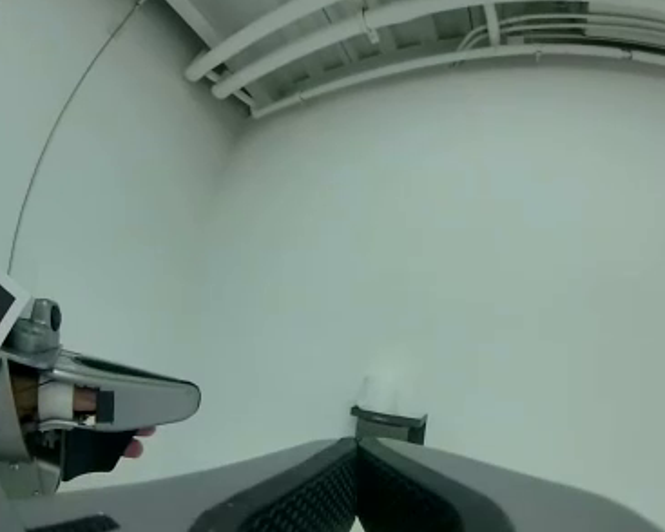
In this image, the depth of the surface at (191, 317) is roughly 118.1 cm.
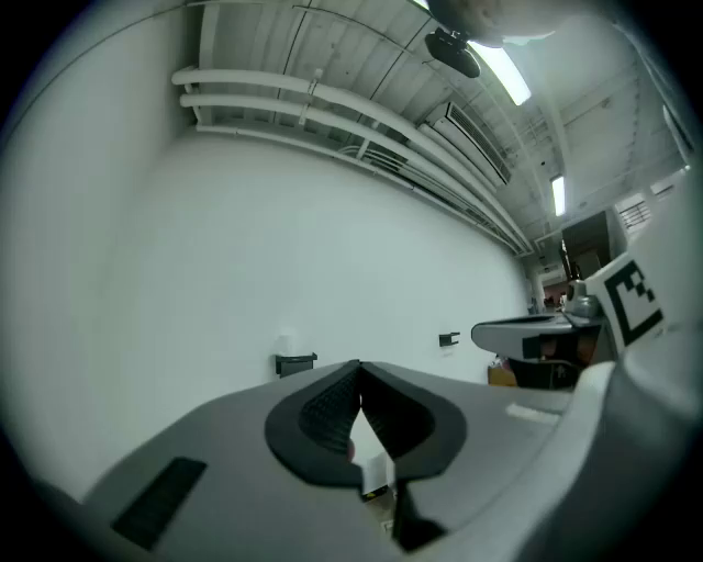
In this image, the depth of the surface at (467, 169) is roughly 120.9 cm.
